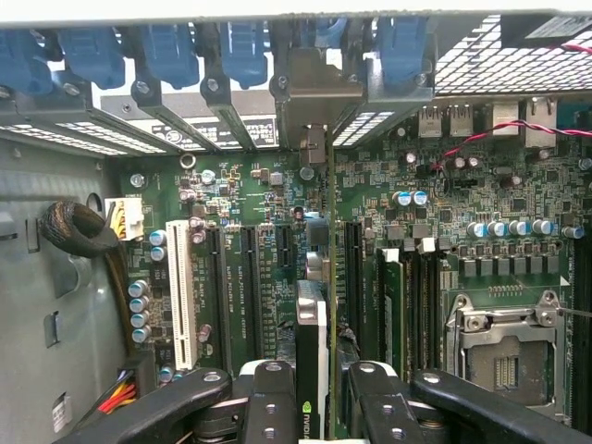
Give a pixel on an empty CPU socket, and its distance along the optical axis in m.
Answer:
[505, 348], 0.225 m

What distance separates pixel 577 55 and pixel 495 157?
90 mm

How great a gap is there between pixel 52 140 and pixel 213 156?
85 mm

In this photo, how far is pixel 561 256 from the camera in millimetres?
224

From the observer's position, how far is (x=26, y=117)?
0.11m

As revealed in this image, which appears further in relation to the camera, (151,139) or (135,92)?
(151,139)

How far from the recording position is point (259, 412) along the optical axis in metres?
0.08

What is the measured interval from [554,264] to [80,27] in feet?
0.85

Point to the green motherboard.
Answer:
(267, 278)

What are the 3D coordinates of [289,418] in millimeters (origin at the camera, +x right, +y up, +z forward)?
(-1, -42, 79)

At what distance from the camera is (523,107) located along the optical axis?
189 mm

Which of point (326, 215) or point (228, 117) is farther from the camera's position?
point (326, 215)

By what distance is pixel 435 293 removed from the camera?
0.725 ft

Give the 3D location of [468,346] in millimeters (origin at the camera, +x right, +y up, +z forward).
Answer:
(106, -74, 221)

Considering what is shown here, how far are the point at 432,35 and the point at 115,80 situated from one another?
0.09m

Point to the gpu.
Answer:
(313, 323)

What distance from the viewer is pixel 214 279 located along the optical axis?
0.22m

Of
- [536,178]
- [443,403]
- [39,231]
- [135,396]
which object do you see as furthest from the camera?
[536,178]

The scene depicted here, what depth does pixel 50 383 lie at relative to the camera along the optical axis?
0.514ft

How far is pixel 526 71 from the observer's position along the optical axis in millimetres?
148
